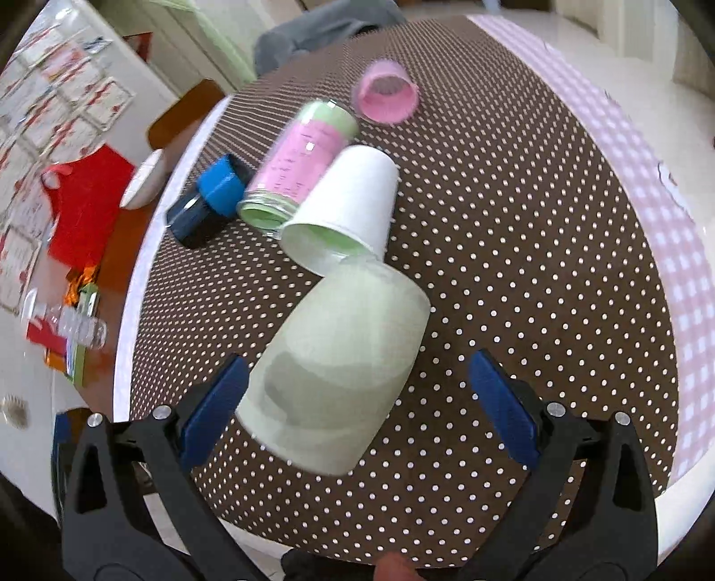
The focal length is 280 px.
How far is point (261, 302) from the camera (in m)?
0.236
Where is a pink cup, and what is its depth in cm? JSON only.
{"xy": [385, 95], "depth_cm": 25.5}
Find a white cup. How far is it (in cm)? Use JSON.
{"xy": [343, 218], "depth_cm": 15.5}
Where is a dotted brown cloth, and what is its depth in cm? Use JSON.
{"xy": [517, 230], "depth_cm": 17.6}
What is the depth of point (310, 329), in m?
0.123
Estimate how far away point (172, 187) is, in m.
0.454
